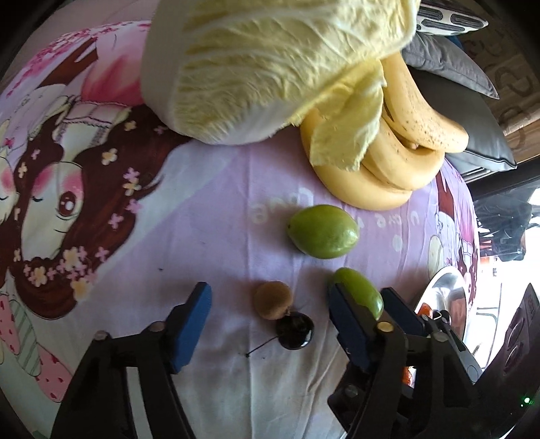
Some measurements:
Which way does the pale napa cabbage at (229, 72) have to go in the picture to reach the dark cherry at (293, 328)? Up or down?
down
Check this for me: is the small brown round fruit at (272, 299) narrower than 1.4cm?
nope
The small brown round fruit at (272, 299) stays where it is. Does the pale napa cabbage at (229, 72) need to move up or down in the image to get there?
down
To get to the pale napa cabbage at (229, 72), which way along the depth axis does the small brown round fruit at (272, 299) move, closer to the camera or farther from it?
closer
